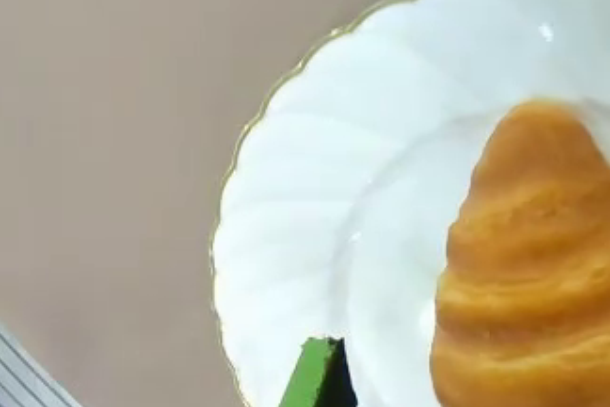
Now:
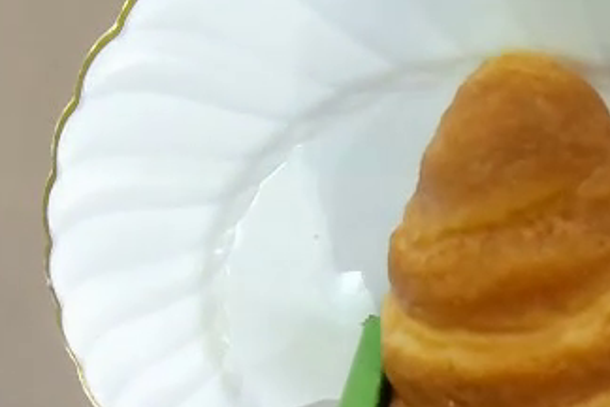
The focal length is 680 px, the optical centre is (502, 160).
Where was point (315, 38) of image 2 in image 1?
[435, 87]
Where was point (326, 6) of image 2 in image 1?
[444, 66]
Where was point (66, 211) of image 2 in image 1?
[237, 202]
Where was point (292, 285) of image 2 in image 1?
[403, 265]
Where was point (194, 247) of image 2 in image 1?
[333, 234]
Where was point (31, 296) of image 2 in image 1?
[181, 277]
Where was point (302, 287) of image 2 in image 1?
[410, 267]
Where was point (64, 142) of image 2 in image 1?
[244, 150]
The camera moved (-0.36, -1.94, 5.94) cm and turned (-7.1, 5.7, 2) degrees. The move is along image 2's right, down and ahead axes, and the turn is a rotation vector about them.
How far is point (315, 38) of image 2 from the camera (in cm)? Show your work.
Match in image 1: (435, 87)
Lens distortion: too large to triangulate
Depth by eye ≈ 11.8 cm
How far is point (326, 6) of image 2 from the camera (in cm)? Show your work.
Match in image 1: (444, 66)
Lens distortion: too large to triangulate
Depth by eye ≈ 11.5 cm
